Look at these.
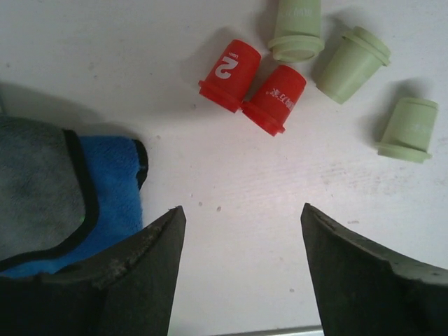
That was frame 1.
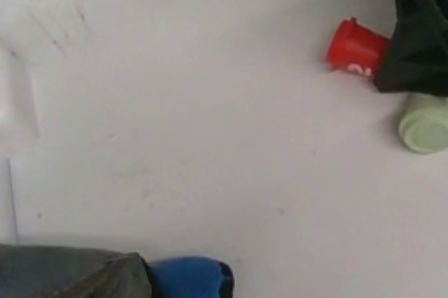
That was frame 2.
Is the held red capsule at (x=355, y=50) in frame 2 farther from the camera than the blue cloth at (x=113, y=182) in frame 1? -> Yes
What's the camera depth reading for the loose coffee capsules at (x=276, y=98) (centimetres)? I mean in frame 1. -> 18.5 centimetres
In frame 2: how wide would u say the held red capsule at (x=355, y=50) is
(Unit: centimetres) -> 3.4 centimetres
